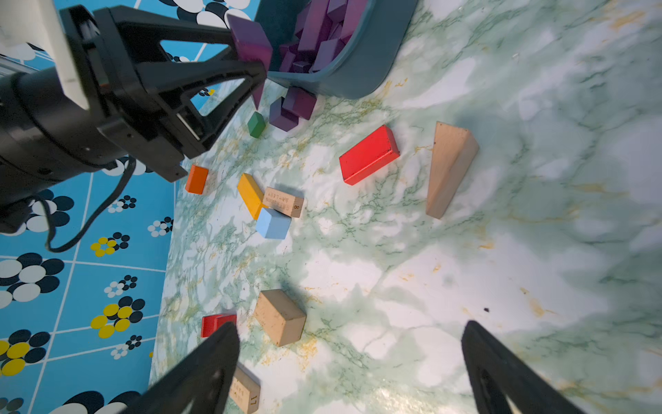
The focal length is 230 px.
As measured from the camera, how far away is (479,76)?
0.603ft

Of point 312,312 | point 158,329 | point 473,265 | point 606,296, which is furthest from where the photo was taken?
point 158,329

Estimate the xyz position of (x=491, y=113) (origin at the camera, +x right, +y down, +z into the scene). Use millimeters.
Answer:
(110, -62, 173)

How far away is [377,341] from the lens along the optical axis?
0.20 metres

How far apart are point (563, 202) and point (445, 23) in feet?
0.57

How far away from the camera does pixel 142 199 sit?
2.160ft

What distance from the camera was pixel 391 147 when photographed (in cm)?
20.9

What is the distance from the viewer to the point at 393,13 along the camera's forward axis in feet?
0.68

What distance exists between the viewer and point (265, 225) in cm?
28.7

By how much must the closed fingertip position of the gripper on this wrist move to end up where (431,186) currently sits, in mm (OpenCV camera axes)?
(60, -61, 67)

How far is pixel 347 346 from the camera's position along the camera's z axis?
21.7 cm

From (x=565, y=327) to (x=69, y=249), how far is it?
2.849 ft

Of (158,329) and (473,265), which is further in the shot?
(158,329)

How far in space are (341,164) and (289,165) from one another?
4.43 inches

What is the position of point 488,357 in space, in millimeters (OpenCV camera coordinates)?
(46, 46, 74)

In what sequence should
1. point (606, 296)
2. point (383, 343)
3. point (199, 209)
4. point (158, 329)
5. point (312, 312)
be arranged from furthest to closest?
point (158, 329) > point (199, 209) > point (312, 312) > point (383, 343) > point (606, 296)

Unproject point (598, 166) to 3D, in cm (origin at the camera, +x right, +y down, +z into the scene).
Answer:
(14.7, -2.0, 13.3)

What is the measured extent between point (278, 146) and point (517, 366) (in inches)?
13.61

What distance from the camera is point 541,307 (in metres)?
0.14

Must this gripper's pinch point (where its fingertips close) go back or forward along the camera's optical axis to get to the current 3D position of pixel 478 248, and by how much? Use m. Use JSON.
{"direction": "forward", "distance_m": 0.069}

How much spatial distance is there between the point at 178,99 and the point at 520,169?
0.23 meters

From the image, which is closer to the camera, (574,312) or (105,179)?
(574,312)

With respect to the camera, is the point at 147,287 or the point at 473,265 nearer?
the point at 473,265

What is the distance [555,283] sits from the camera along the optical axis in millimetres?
136

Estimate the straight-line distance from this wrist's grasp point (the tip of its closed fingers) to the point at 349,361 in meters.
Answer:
0.14

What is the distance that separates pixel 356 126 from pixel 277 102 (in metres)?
0.13

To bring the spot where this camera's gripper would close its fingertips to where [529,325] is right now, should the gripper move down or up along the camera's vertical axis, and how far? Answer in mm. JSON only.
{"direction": "down", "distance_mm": 19}
